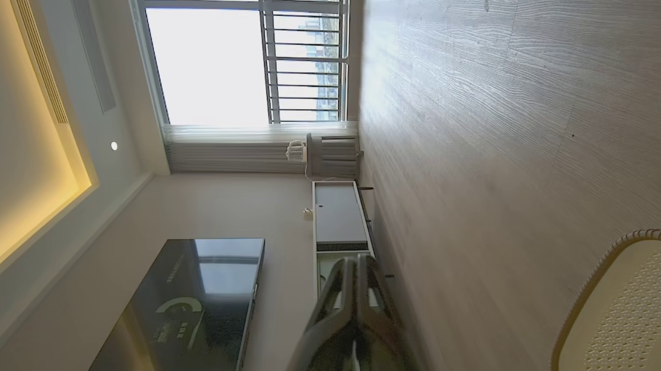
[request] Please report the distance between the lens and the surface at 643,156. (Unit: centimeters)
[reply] approx. 49.2 centimeters
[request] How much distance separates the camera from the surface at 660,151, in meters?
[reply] approx. 0.465 meters
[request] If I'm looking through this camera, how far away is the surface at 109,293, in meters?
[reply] approx. 2.377 meters
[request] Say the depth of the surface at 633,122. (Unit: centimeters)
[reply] approx. 51.0 centimeters
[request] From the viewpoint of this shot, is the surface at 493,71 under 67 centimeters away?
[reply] nope
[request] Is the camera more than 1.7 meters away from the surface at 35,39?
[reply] yep
